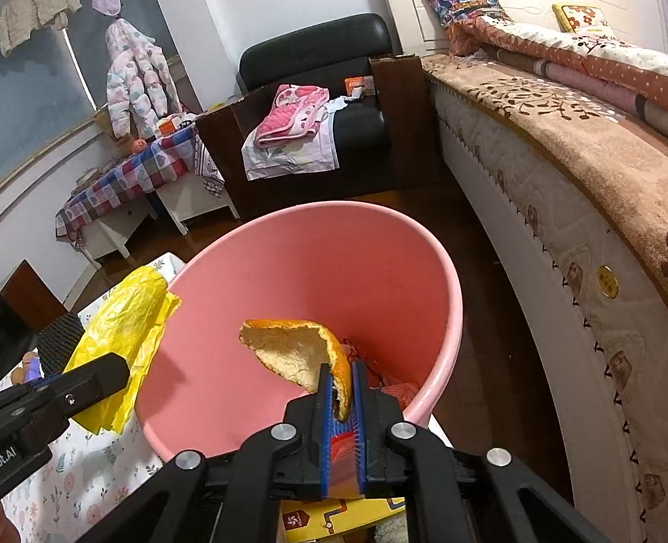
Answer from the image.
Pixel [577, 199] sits 0.30 meters from the camera.
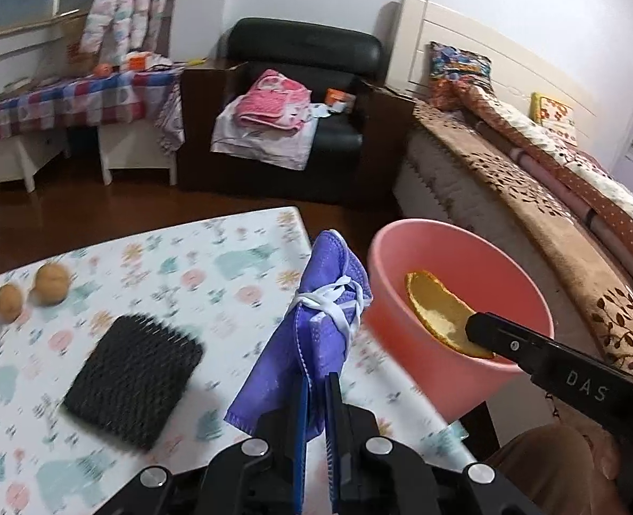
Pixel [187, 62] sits 1.28 meters from the camera.
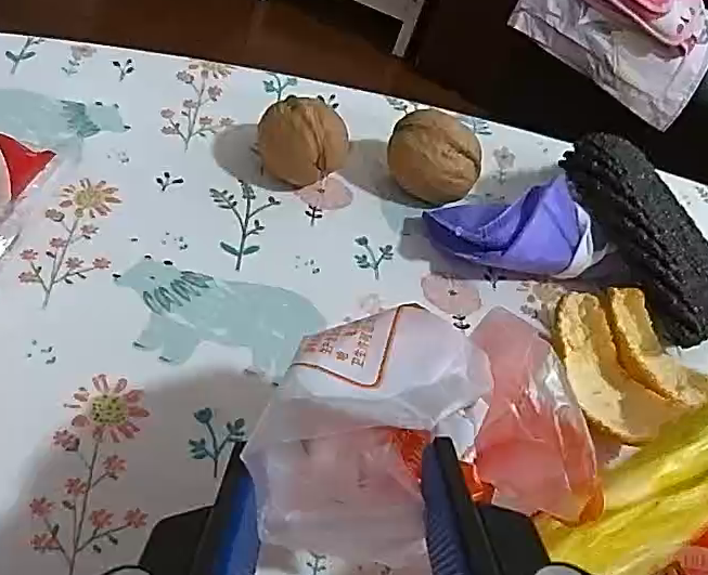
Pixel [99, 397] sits 0.17 meters from the camera.
